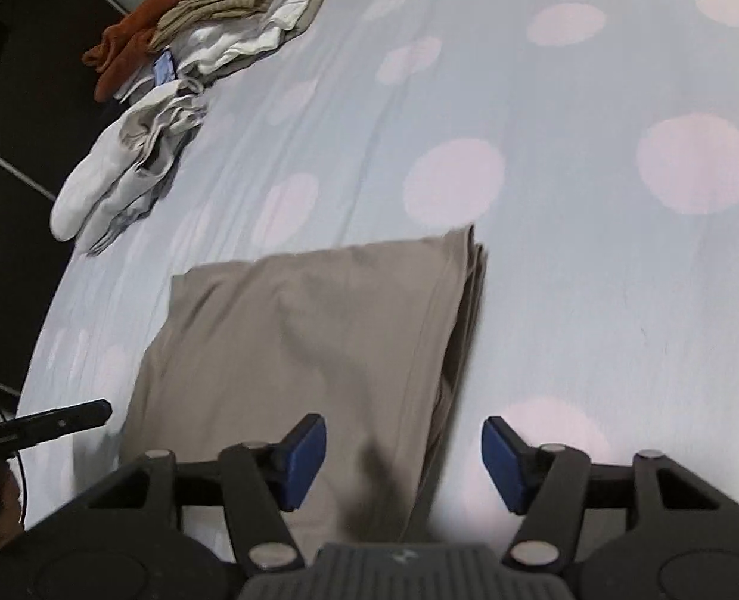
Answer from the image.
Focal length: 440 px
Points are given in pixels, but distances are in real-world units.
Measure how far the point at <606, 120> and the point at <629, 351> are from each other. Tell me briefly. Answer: Roughly 0.146 m.
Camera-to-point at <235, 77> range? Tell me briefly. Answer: It's 0.641 m away.
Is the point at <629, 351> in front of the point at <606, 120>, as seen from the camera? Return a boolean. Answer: true
